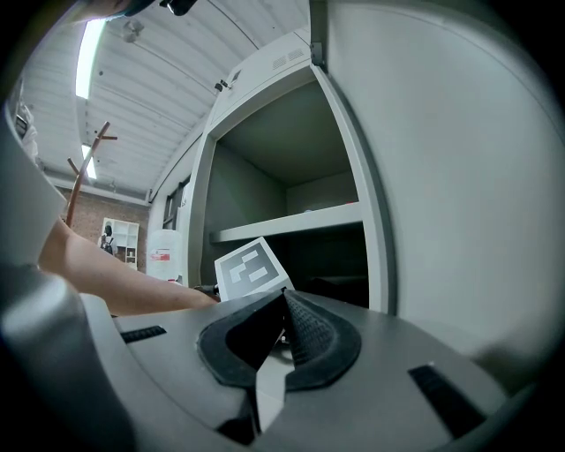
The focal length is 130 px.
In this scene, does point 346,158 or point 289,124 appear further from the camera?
point 346,158

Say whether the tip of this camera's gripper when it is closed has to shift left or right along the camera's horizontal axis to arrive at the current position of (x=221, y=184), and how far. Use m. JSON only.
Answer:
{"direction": "left", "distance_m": 0.140}

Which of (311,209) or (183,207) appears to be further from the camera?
(183,207)

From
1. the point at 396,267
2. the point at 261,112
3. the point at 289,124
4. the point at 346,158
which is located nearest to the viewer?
the point at 396,267

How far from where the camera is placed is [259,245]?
0.15 m

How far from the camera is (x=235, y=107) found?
0.650ft

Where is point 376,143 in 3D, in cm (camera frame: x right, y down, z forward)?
(6.4, -5.5, 7.2)

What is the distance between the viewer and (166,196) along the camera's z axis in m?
2.85

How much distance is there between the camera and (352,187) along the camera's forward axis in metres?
0.46

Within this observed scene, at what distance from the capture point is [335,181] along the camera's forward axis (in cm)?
49.1

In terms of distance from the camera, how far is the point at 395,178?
0.203 feet

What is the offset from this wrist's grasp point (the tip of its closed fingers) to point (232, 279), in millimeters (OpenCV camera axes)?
(-42, 0, 11)

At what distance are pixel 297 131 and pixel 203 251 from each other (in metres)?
0.33

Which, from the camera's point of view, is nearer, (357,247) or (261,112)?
(261,112)

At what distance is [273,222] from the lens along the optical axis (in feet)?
0.59

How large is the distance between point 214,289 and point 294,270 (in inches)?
16.55

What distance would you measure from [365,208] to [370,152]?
0.151 feet

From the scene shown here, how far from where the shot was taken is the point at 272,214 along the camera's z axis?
475 mm

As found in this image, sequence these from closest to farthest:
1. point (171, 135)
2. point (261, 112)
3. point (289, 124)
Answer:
point (261, 112), point (289, 124), point (171, 135)

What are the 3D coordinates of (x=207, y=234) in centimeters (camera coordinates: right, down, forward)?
(-15.2, 2.0, 24.6)

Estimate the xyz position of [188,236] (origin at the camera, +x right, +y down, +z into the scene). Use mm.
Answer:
(-160, 20, 196)

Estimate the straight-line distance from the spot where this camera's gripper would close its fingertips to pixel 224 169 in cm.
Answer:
30.4

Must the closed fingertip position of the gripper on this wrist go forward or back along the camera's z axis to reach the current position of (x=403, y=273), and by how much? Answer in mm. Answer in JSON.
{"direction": "back", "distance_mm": 48}

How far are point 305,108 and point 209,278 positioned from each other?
38.0cm

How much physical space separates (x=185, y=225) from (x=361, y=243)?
1.611 feet

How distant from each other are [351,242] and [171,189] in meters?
3.82

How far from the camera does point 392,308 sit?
60 millimetres
